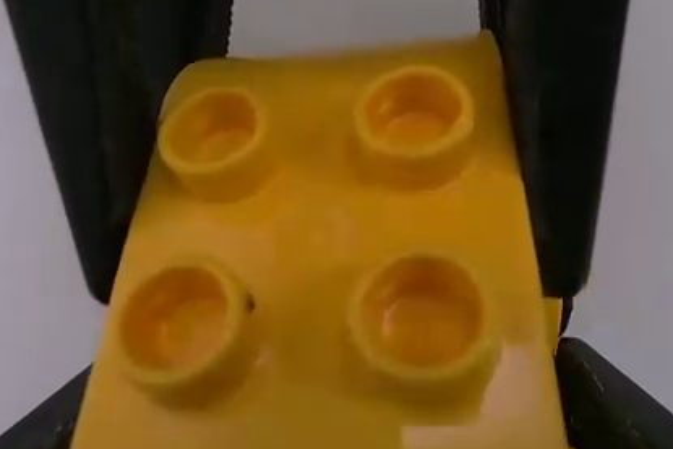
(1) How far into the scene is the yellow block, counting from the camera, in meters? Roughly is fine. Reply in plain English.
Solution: The yellow block sits about 0.05 m away.
